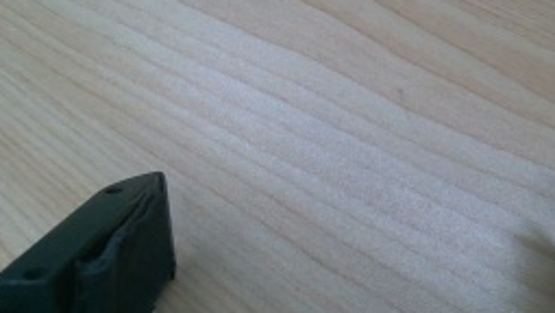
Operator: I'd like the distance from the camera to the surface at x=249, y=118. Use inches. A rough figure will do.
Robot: 5 in
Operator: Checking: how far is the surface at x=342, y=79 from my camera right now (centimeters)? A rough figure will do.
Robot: 12 cm
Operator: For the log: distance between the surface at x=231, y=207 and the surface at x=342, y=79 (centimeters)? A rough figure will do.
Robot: 4 cm
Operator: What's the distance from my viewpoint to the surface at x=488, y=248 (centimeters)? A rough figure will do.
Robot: 10 cm
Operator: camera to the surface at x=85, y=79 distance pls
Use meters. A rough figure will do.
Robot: 0.13 m
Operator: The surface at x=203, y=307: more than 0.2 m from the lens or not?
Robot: nope
